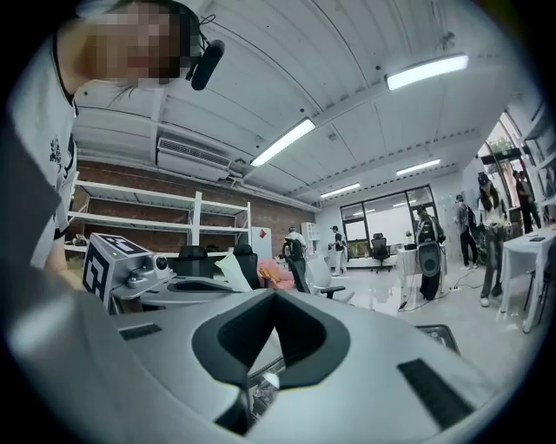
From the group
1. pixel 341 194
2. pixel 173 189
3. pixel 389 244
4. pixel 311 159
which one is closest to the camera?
pixel 173 189

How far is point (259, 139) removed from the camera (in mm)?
1747

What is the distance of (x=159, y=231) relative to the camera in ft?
5.220

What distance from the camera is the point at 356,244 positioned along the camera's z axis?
3.501m

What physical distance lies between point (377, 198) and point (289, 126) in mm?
3295

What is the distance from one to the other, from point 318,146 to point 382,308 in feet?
8.535

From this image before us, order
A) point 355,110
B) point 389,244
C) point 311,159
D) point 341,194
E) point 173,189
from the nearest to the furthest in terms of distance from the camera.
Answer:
point 355,110 < point 173,189 < point 311,159 < point 389,244 < point 341,194

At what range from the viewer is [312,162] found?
238.7cm

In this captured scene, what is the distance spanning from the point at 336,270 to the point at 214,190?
3538 mm

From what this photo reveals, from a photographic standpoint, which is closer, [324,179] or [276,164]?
[276,164]

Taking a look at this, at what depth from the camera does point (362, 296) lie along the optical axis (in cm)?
177.3

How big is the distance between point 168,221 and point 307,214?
3.679 m

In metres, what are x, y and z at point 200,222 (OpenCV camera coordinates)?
(-1.340, 0.027, 2.073)

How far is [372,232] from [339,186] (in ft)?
5.457

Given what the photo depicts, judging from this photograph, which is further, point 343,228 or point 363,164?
point 343,228

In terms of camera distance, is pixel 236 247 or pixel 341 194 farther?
pixel 341 194

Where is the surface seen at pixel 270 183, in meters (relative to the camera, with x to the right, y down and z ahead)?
(-0.178, -0.917, 3.127)

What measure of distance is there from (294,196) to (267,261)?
2010mm

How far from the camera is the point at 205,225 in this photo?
2.126m

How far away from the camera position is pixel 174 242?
1720 mm

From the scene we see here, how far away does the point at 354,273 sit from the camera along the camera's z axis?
3050 mm

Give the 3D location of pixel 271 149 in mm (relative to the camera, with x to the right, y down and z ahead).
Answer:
(-82, -912, 1551)

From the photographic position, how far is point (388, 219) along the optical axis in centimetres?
303.4
